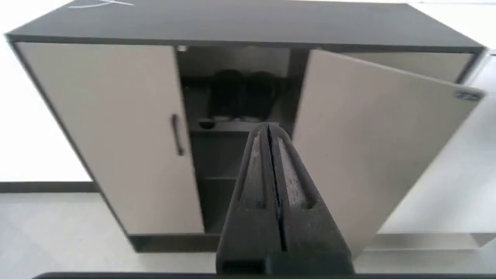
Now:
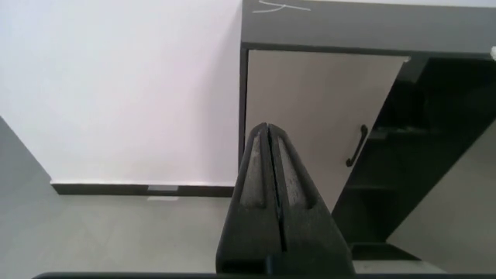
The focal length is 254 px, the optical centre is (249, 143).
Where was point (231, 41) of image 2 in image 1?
hidden
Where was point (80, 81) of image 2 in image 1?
out of view
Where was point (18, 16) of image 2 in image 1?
out of view
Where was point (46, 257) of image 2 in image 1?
out of view
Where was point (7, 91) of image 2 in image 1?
out of view
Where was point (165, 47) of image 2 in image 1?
hidden
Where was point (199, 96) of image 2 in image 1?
hidden
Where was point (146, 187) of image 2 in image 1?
[67, 181]
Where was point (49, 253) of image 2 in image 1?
out of view
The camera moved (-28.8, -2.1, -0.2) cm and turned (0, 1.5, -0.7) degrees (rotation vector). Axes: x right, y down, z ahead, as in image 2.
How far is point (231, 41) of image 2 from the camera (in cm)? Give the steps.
In image 1: hidden, so can't triangulate
Estimated depth ~ 49.9 cm
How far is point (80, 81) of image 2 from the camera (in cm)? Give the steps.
In image 1: out of view, so can't triangulate
Estimated depth ~ 54.4 cm
